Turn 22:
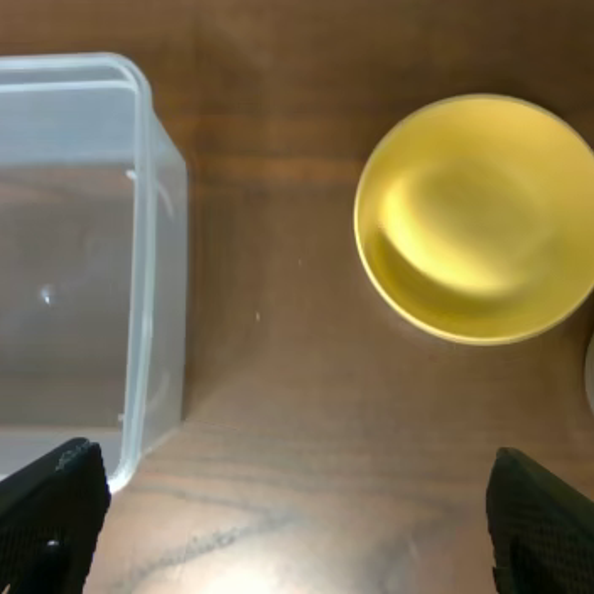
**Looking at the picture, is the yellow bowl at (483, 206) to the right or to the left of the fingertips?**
Right

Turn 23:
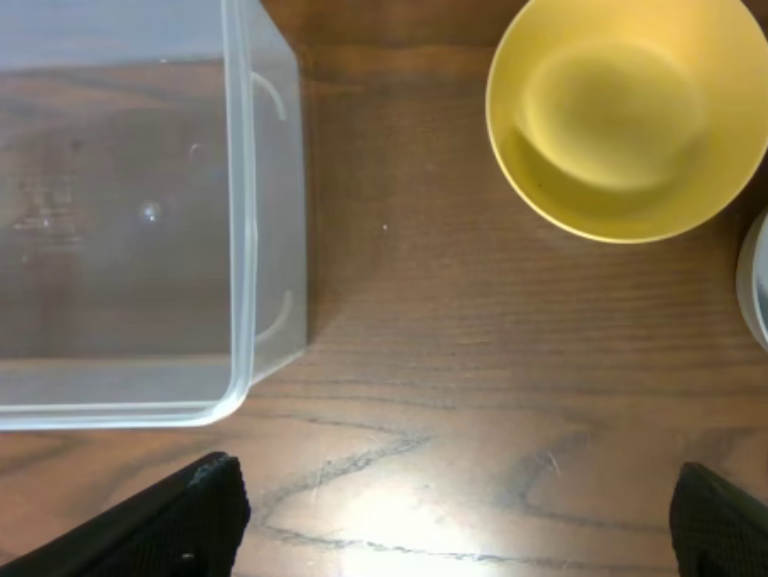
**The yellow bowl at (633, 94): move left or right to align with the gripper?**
Left

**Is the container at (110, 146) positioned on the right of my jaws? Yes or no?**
No

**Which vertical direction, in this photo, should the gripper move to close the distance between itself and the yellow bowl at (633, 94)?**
Up

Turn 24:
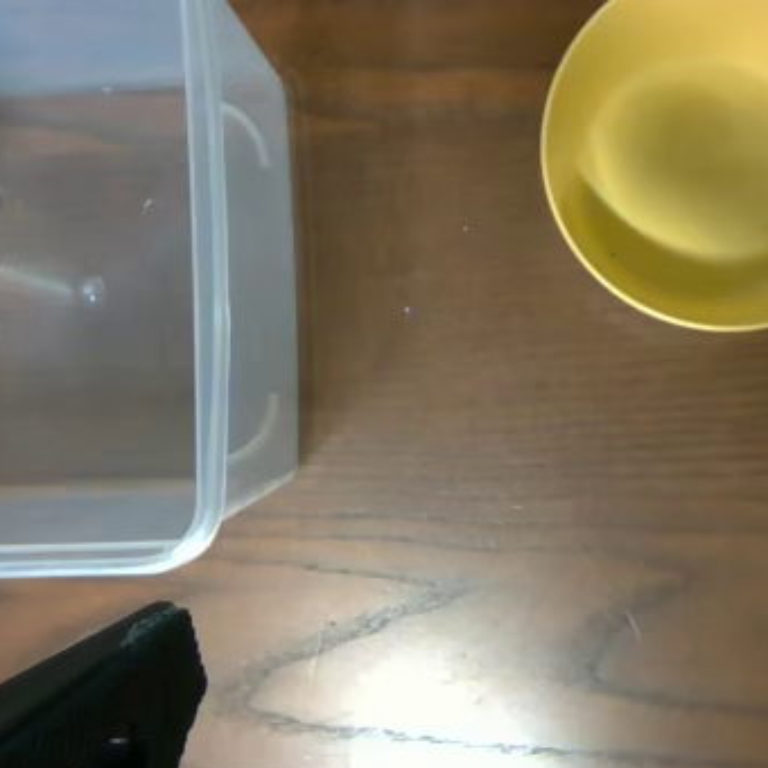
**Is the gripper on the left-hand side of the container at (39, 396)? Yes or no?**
No

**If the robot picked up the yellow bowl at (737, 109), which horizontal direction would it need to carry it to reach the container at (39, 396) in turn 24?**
Left

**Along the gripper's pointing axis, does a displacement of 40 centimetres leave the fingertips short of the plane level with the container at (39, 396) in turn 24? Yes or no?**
No

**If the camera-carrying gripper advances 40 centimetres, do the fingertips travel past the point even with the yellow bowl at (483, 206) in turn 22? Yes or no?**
Yes

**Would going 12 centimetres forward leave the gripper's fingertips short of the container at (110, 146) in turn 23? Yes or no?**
Yes

